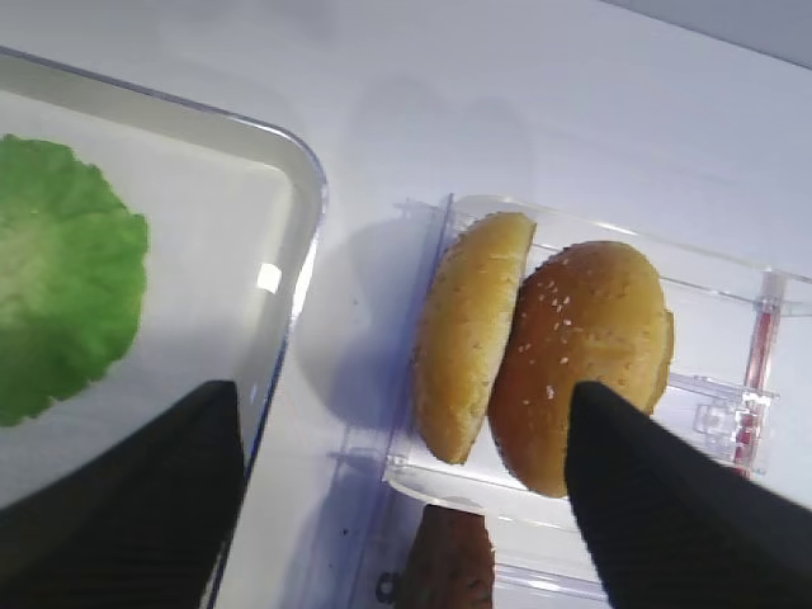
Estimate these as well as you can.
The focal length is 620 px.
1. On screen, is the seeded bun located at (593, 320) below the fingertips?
no
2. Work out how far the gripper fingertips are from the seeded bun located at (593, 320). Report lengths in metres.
0.097 metres
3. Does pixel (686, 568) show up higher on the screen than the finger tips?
no
